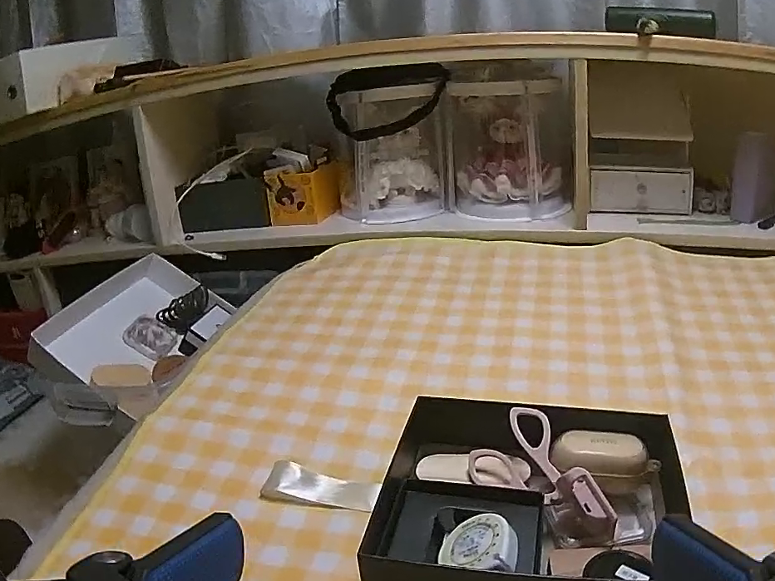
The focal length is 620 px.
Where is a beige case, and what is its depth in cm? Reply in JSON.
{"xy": [604, 450], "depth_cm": 44.7}
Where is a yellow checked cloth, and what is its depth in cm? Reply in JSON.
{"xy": [739, 350], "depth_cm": 64.4}
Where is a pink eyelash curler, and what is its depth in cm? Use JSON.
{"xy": [545, 458], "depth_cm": 45.0}
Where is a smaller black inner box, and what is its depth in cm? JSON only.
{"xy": [415, 520], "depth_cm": 42.0}
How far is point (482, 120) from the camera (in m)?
0.935
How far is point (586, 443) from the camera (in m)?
0.455
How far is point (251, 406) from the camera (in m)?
0.581
